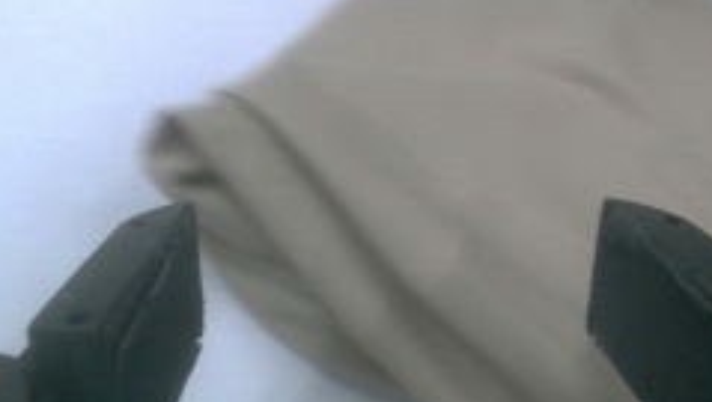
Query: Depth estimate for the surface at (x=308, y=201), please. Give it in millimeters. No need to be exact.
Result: Close to 171 mm.
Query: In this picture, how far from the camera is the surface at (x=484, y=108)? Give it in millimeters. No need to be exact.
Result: Roughly 196 mm from the viewpoint.
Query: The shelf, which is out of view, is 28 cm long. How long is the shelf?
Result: 28 cm
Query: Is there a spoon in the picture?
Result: No, there isn't.
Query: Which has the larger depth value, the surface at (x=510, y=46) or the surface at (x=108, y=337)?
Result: The surface at (x=510, y=46) is more distant.
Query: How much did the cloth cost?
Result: The photo can't tell us what the cloth cost.
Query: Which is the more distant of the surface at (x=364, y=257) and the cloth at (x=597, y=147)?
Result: Looks like the cloth at (x=597, y=147).
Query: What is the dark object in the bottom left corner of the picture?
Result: It is one of the gripper's fingers.
